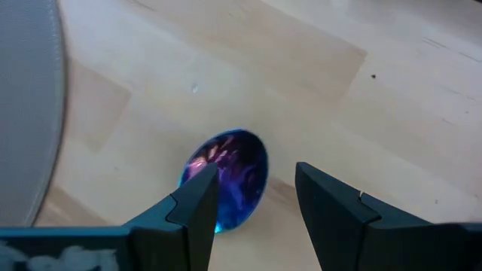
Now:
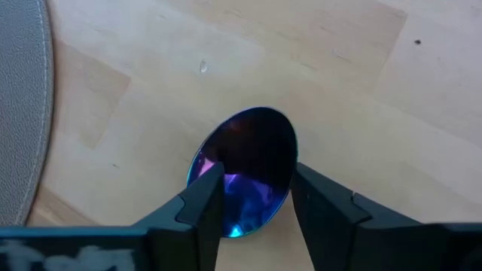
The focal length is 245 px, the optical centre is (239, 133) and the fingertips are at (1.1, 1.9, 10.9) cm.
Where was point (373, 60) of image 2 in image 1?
[336, 90]
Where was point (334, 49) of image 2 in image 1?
[304, 78]
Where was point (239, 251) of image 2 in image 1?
[220, 246]
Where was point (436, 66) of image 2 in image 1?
[388, 98]
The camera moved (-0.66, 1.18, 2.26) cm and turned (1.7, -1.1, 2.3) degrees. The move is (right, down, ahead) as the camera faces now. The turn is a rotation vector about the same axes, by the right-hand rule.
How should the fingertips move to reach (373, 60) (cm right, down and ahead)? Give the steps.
Same point in image 1: (336, 90)
Lens distortion: small
With the camera's turn undone = (336, 90) rotated by (-1.7, 1.1, -2.3) degrees = (339, 93)
Disparity in x = 339 - 373 = -34 px
Pixels from centre = 339 - 239 = 100 px
Depth = (focal length * move right - pixels from centre * move ahead) / disparity = (245 * (-0.66) - 100 * 2.26) / (-34) = (-161.7 - 226) / (-34) = -387.7 / (-34) = 11.4 cm
Right of the camera = (x - centre x) * depth / focal length = (373 - 239) * 11.4 / 245 = 6.2 cm
Down from the camera = (y - centre y) * depth / focal length = (60 - 133) * 11.4 / 245 = -3.4 cm
From the fingertips = (right, down, depth) - fingertips = (6.2, -3.4, 11.4) - (1.1, 1.9, 10.9) = (5.1, -5.3, 0.5) cm
Between the fingers? no
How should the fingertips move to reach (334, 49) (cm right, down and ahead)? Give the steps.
Same point in image 1: (304, 78)
Lens distortion: small
With the camera's turn undone = (304, 78) rotated by (-1.7, 1.1, -2.3) degrees = (307, 83)
Disparity in y = 83 - 49 = 34 px
Pixels from centre = 83 - 133 = -50 px
Depth = (focal length * move down - pixels from centre * move ahead) / disparity = (245 * 1.18 - (-50) * 2.26) / 34 = (289.1 - (-113)) / 34 = 402.1 / 34 = 11.8 cm
Right of the camera = (x - centre x) * depth / focal length = (334 - 239) * 11.8 / 245 = 4.6 cm
Down from the camera = (y - centre y) * depth / focal length = (49 - 133) * 11.8 / 245 = -4.0 cm
From the fingertips = (right, down, depth) - fingertips = (4.6, -4.0, 11.8) - (1.1, 1.9, 10.9) = (3.5, -5.9, 0.9) cm
Between the fingers? no
